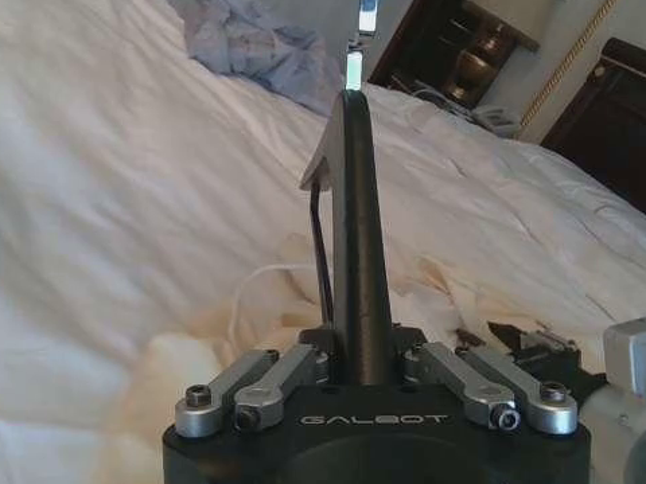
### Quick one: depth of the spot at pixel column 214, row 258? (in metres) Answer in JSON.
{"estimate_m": 0.473}

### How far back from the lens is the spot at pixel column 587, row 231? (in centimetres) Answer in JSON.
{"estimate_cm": 118.1}

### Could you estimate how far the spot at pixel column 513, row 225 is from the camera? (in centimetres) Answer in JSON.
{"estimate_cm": 109.3}

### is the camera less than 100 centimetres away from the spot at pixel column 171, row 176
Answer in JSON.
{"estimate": true}

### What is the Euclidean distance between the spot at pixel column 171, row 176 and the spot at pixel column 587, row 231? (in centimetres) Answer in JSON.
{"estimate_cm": 98.5}

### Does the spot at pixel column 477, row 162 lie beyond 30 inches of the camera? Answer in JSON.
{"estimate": true}

